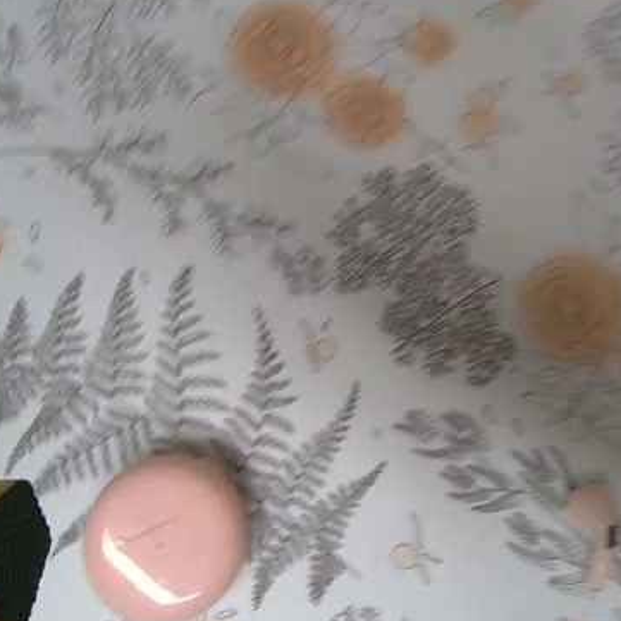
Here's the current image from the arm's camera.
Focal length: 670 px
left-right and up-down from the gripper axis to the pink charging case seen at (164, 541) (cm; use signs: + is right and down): [-6.1, 9.2]
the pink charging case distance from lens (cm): 20.1
